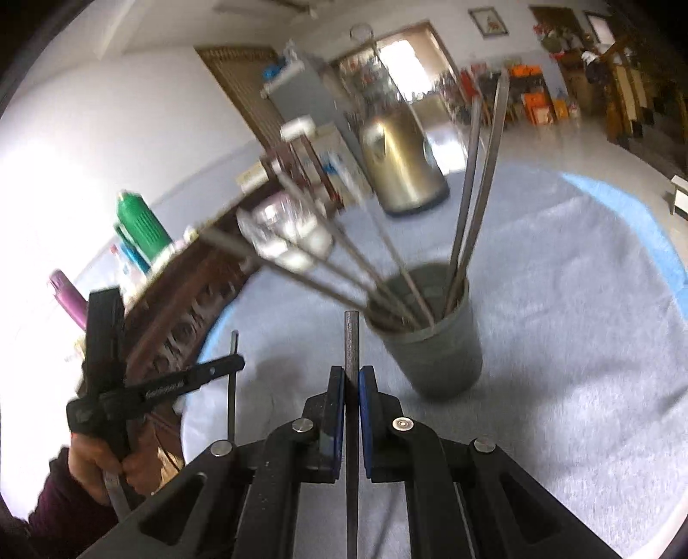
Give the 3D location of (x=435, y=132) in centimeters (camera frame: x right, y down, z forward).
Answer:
(147.1, -287.4, 359.0)

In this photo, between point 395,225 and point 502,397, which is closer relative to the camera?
point 502,397

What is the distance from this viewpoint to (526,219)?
32.1cm

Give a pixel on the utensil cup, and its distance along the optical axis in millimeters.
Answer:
(439,353), 173 millimeters

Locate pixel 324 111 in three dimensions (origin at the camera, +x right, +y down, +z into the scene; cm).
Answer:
(-25.0, -199.5, 221.7)

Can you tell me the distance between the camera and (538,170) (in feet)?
1.290

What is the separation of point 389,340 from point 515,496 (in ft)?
0.434

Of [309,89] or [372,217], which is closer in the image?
[372,217]

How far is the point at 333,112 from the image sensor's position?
7.258 feet

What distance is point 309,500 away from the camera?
0.198 m

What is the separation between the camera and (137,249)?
3.170 ft

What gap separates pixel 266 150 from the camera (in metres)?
2.188

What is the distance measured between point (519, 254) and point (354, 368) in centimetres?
28.6

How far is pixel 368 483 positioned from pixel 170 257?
2.034 feet

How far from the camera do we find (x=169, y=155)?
1338 millimetres

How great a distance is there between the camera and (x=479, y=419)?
0.606 ft

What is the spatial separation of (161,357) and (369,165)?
1.965 ft

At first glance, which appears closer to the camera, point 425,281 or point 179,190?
point 425,281
